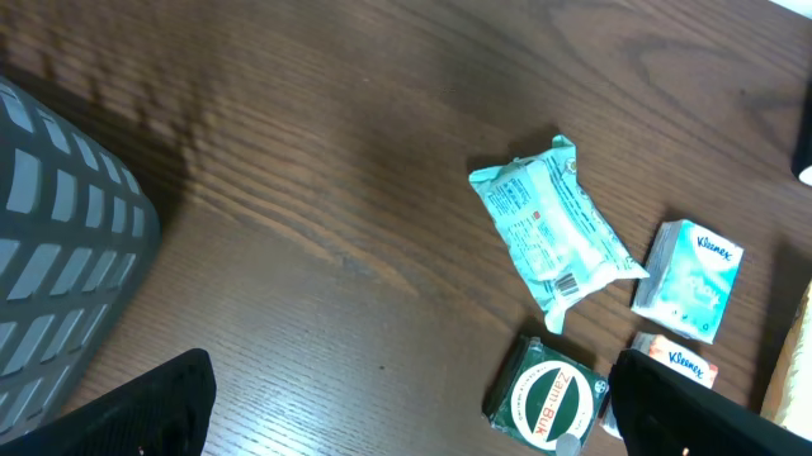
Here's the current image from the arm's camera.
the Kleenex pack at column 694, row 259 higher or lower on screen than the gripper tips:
Higher
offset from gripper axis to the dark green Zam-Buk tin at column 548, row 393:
Right by 9 cm; down by 14 cm
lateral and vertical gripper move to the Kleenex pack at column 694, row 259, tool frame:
Right by 20 cm; down by 7 cm
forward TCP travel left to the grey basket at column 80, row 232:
9 cm
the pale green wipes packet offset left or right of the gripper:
Right by 11 cm
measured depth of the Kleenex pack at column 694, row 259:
29 cm
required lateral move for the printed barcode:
Right
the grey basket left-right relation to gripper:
Left
